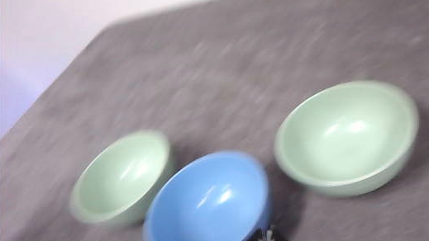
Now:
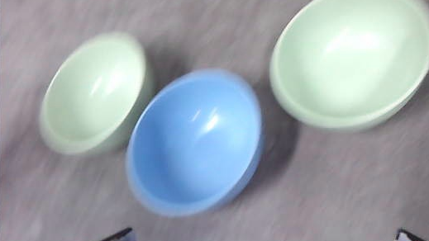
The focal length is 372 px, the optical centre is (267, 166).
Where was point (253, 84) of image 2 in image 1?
[265, 165]
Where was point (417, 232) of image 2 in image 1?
out of view
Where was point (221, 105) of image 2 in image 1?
[235, 180]
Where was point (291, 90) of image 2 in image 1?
[297, 162]
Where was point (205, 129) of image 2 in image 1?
[218, 201]
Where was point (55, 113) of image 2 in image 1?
[88, 191]
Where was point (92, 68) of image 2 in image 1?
[127, 155]
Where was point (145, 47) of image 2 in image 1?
[171, 140]
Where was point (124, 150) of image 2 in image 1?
[143, 226]
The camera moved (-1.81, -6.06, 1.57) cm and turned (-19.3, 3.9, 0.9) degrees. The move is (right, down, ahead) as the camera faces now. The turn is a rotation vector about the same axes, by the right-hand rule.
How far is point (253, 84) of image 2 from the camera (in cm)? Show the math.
Same point in image 1: (265, 165)
Lens distortion: small
With the camera's turn undone = (265, 165) rotated by (19.3, -3.9, -0.9) degrees = (237, 35)
Disparity in y = 35 - 84 = -49 px
Pixels from centre = 35 - 166 = -131 px
Depth = (focal length × move down - pixels from centre × move ahead) / disparity = (372 × (-6.06) - (-131) × 1.57) / (-49) = (-2254.32 - (-205.67)) / (-49) = -2048.65 / (-49) = 41.8 cm
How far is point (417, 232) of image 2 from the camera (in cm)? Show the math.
Same point in image 1: out of view, so can't triangulate
Depth ≈ 30.5 cm
